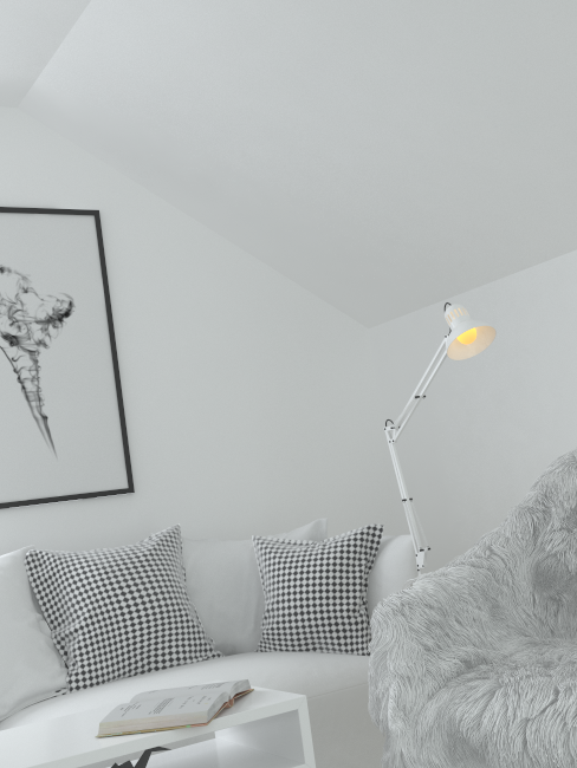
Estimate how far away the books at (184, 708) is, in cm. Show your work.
Edges: (114, 708), (250, 691)
Physical span ≈ 28.9 cm
Span in pixels = √((250 - 114)² + (708 - 691)²) = 137 px
Focal length ≈ 1050 px
Distance = focal length × physical span / span in pixels = 1050 × 28.9 / 137 = 221.5 cm
